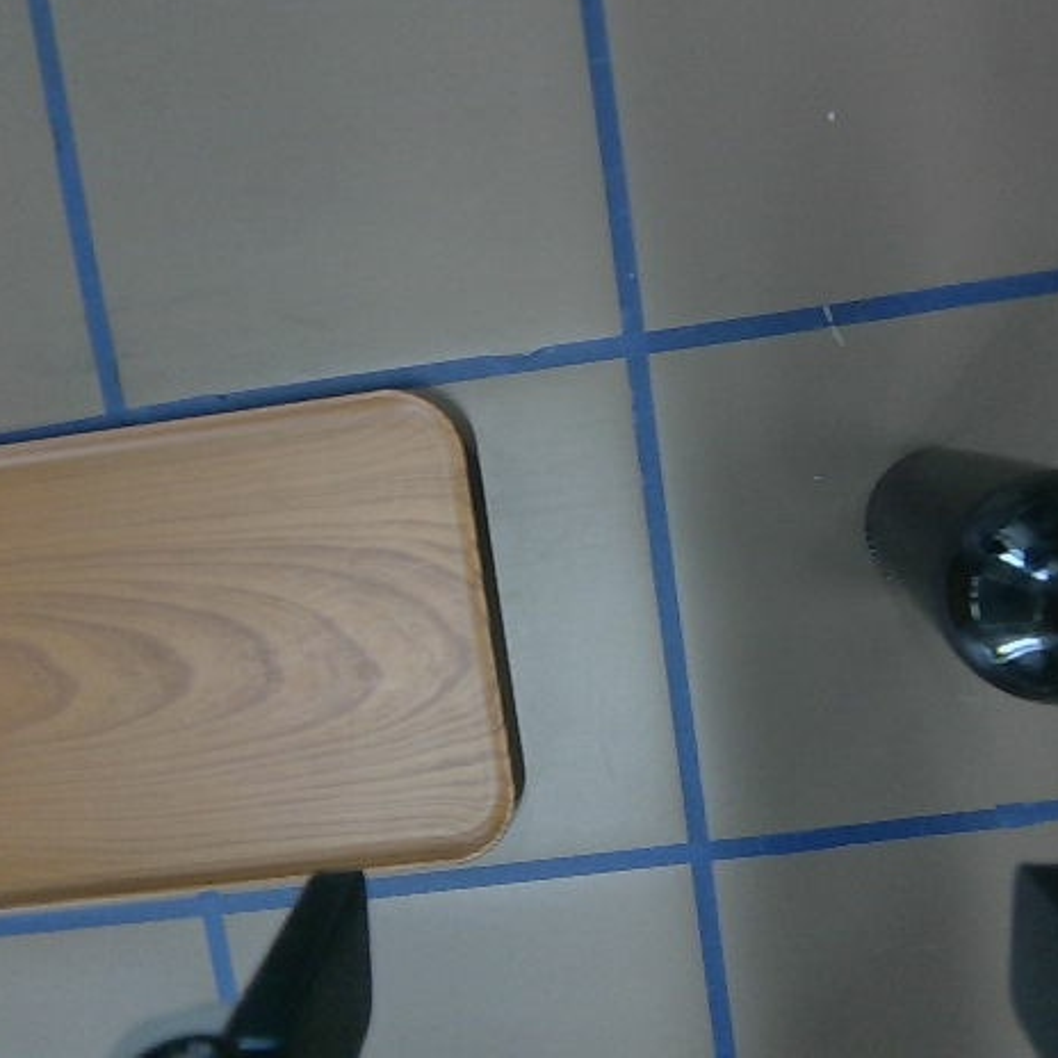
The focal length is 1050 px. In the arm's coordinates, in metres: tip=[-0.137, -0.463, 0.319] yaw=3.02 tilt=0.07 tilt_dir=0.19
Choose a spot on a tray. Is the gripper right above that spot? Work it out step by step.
Tray: at (181, 653)
Spot straight below the gripper: (677, 549)
Gap right in the image: about -0.234 m
Gap up in the image: about -0.049 m
Image right, in the arm's axes = (cos(yaw), sin(yaw)) = (cos(3.02), sin(3.02)) = (-0.993, 0.121)
Image up, in the arm's axes = (-sin(yaw), cos(yaw)) = (-0.121, -0.993)
Move = gap right * image right + gap up * image up = -0.234 * (-0.993, 0.121) + (-0.049) * (-0.121, -0.993) = (0.238, 0.020) m
Goal = tip + move = (-0.137, -0.463) + (0.238, 0.020) = (0.101, -0.443) m
Distance to move = sqrt(0.238^2 + 0.020^2) = 0.239 m
Lined up (within 0.02 m)? 0.239 >= 0.02, so no
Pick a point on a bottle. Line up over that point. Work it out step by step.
Bottle: at (1043, 568)
Spot straight below the gripper: (677, 549)
Gap right in the image: about 0.105 m
Gap up in the image: about 0.021 m
Image right, in the arm's axes = (cos(yaw), sin(yaw)) = (cos(3.02), sin(3.02)) = (-0.993, 0.121)
Image up, in the arm's axes = (-sin(yaw), cos(yaw)) = (-0.121, -0.993)
Move = gap right * image right + gap up * image up = 0.105 * (-0.993, 0.121) + 0.021 * (-0.121, -0.993) = (-0.107, -0.008) m
Goal = tip + move = (-0.137, -0.463) + (-0.107, -0.008) = (-0.244, -0.471) m
Distance to move = sqrt((-0.107)^2 + (-0.008)^2) = 0.107 m
Already lined up (within 0.02 m)? 0.107 >= 0.02, so no
